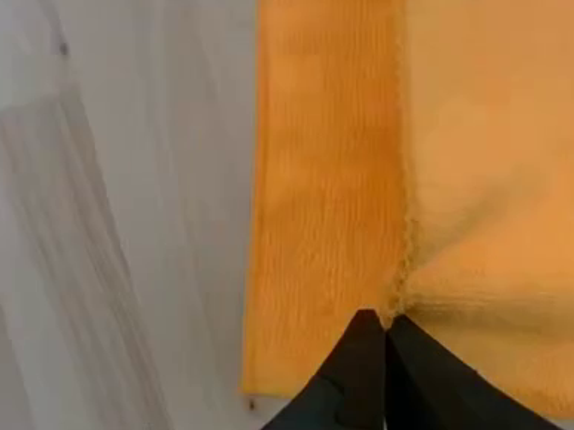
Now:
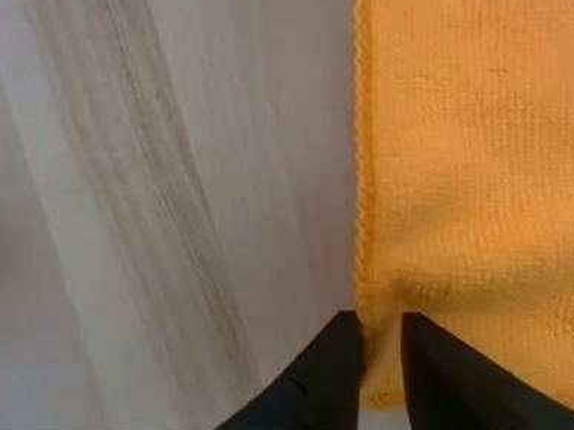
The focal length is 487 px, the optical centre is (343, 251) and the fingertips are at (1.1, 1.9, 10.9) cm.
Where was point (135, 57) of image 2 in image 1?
[75, 159]
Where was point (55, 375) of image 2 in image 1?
out of view
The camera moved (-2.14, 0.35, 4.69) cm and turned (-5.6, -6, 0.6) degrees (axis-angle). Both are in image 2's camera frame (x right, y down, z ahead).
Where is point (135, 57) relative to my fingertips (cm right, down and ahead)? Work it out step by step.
Same point in image 1: (75, 159)
Lens distortion: small
With the camera's turn undone = (75, 159) rotated by (5.6, 6, -0.6) degrees = (132, 117)
Shift in y = 117 - 57 = 60 px
Pixels from centre = 117 - 251 = -134 px
Depth = (focal length * move down - pixels from centre * move ahead) / shift = (487 * 0.35 - (-134) * 4.69) / 60 = (170.45 - (-628.46)) / 60 = 798.91 / 60 = 13.3 cm
Right of the camera = (x - centre x) * depth / focal length = (135 - 343) * 13.3 / 487 = -5.7 cm
Down from the camera = (y - centre y) * depth / focal length = (57 - 251) * 13.3 / 487 = -5.3 cm
From the fingertips = (right, down, depth) - fingertips = (-5.7, -5.3, 13.3) - (1.1, 1.9, 10.9) = (-6.8, -7.2, 2.4) cm
Between the fingers? no
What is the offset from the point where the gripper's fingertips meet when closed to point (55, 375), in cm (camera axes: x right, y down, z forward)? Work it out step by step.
Same point in image 1: out of view, so can't triangulate
Depth ≈ 13.9 cm
Right of the camera = (x - centre x) * depth / focal length = (55 - 343) * 13.9 / 487 = -8.2 cm
Down from the camera = (y - centre y) * depth / focal length = (375 - 251) * 13.9 / 487 = 3.5 cm
From the fingertips = (right, down, depth) - fingertips = (-8.2, 3.5, 13.9) - (1.1, 1.9, 10.9) = (-9.3, 1.6, 3.0) cm
Between the fingers? no
